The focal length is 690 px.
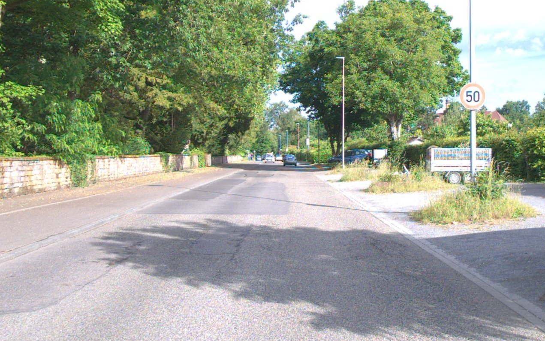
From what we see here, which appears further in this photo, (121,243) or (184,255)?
(121,243)

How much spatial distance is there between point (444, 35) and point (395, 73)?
829 centimetres

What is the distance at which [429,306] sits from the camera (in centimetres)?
622

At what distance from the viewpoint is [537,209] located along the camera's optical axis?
14.4m

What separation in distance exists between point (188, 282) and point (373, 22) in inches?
1890

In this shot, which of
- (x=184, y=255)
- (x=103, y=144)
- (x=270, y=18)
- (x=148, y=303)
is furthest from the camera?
(x=270, y=18)

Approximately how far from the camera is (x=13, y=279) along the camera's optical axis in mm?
7430

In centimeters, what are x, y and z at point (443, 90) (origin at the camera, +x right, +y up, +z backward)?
(1641, 729, -6537)

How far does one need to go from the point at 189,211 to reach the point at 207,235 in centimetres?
485

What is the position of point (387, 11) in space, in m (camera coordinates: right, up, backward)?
(9.15, 12.06, -54.43)

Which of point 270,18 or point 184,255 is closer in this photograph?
point 184,255

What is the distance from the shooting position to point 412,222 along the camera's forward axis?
14083 mm

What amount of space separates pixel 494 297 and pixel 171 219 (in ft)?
28.0

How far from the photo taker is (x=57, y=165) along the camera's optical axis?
88.1 feet

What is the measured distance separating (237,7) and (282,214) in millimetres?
16141

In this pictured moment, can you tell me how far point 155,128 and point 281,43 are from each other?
61.4 ft

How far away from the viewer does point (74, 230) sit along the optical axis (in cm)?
1199

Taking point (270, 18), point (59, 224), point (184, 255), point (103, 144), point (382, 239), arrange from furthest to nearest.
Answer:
point (270, 18) → point (103, 144) → point (59, 224) → point (382, 239) → point (184, 255)

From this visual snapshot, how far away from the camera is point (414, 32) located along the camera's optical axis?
54.8 m

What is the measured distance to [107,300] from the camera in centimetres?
634

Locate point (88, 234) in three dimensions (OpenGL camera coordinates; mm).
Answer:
(-2931, -976, -11376)

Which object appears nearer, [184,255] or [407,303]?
[407,303]

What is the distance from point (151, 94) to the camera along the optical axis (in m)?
44.5
